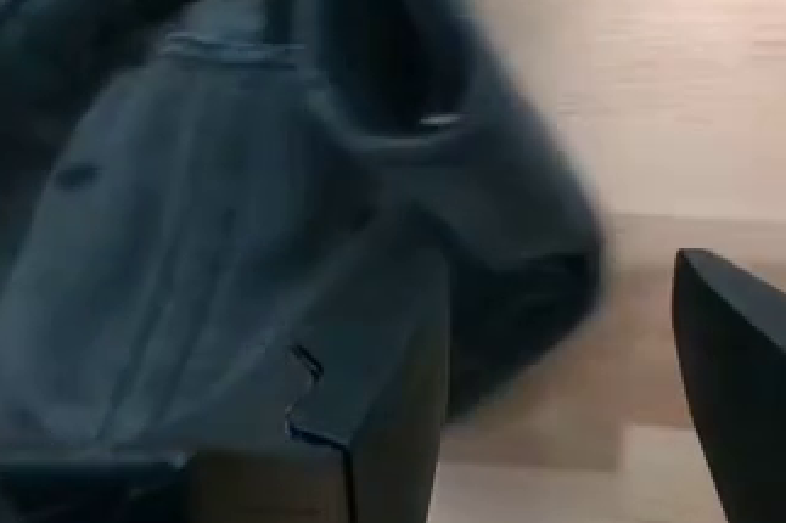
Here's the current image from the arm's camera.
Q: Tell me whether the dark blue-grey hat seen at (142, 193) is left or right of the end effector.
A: Left, as far as I can tell.
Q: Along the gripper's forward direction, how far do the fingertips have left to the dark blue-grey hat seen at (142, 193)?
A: Close to 7.9 centimetres.
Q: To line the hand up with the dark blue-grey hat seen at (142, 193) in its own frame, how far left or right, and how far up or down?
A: Go 9.4 centimetres left and 2.0 centimetres down.
